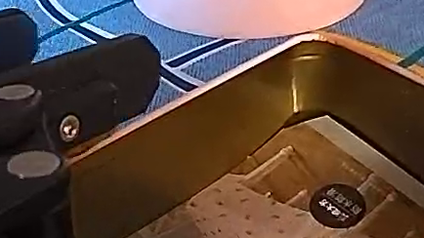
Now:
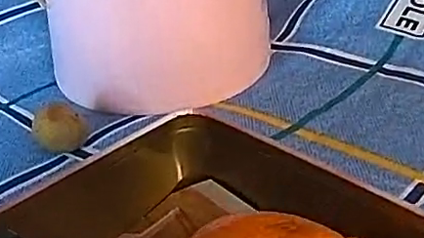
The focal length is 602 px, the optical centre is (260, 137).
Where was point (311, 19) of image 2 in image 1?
out of view
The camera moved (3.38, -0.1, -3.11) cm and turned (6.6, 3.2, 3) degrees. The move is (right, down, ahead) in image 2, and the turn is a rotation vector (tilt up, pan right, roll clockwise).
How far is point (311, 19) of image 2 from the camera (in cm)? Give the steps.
Same point in image 1: out of view, so can't triangulate
Estimated depth ≈ 40.0 cm
